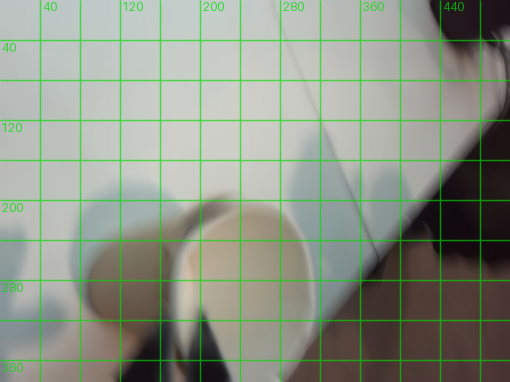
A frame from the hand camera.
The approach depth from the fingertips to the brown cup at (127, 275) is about 8.2 centimeters.
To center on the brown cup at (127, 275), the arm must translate left.
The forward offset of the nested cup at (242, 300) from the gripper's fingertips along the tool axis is 8.9 centimeters.
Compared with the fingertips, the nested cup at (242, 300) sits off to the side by 1.6 centimeters to the right.
